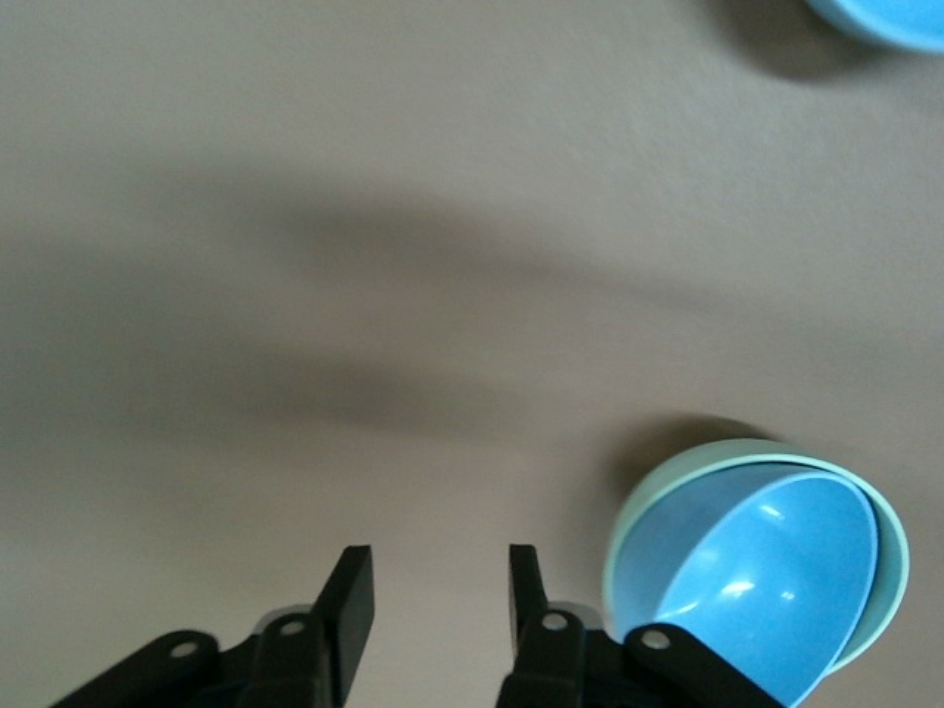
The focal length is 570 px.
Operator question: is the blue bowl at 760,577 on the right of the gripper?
Yes

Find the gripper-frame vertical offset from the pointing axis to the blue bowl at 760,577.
Down: 0.060 metres

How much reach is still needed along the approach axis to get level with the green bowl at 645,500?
0.087 metres

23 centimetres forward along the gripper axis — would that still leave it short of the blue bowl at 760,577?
No

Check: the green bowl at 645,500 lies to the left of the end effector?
No

